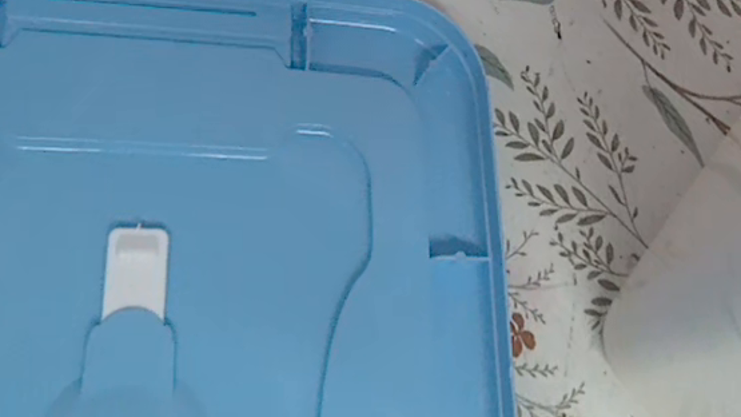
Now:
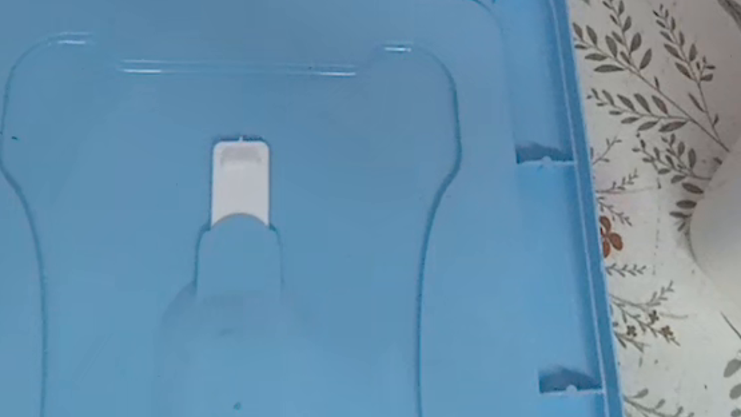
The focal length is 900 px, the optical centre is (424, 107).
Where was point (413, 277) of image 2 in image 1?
[314, 377]
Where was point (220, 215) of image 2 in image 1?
[113, 308]
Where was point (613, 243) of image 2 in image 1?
[525, 342]
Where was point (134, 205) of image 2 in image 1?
[17, 295]
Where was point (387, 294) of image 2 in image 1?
[286, 396]
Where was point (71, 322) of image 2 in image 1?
out of view
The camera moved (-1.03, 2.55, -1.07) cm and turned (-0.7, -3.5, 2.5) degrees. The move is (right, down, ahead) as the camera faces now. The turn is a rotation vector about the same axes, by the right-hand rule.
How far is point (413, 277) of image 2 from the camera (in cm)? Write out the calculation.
Same point in image 1: (314, 377)
Lens distortion: small, but non-square pixels can throw off triangulation
Estimated depth ≈ 30.6 cm
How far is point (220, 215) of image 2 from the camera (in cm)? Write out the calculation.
Same point in image 1: (113, 308)
Lens distortion: small, but non-square pixels can throw off triangulation
Estimated depth ≈ 30.1 cm
